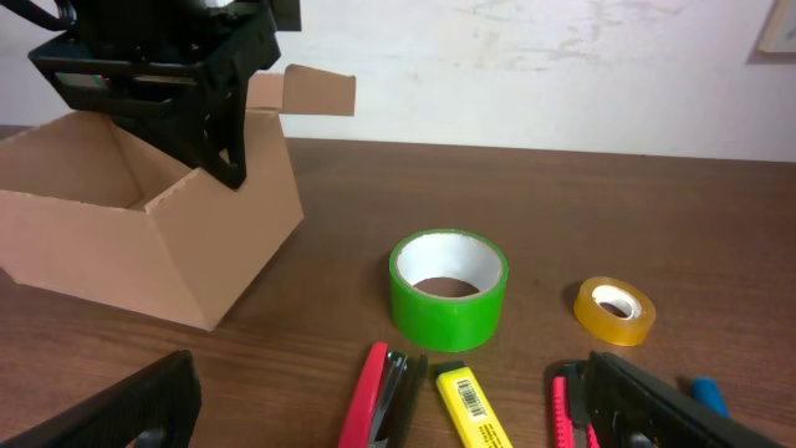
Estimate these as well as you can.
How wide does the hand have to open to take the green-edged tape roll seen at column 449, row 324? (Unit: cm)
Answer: 7.9 centimetres.
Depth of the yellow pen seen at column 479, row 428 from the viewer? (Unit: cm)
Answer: 23.2 centimetres.
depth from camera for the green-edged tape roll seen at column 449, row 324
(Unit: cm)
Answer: 28.0 centimetres.
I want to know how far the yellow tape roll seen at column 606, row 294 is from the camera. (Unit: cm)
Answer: 32.4 centimetres.
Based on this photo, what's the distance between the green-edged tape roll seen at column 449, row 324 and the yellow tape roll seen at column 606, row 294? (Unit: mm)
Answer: 141 millimetres.
